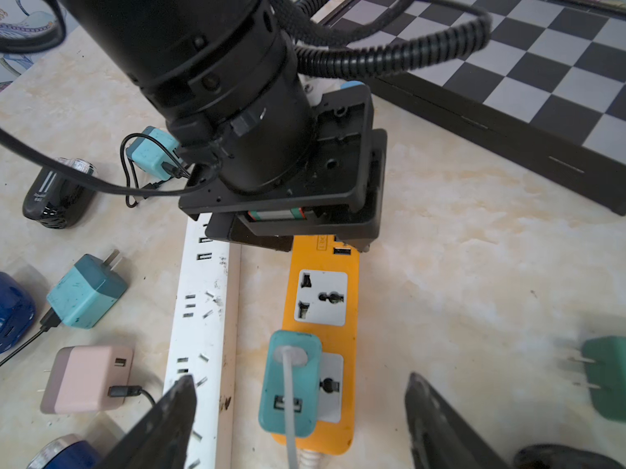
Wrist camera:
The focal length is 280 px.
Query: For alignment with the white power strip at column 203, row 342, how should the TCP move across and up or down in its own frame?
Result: Left 6.9 centimeters; down 6.0 centimeters.
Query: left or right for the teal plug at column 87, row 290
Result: Left.
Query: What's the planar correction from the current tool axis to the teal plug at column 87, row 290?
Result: Left 17.4 centimeters; down 4.9 centimeters.
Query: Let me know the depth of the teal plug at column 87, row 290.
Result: 22.5 centimeters.
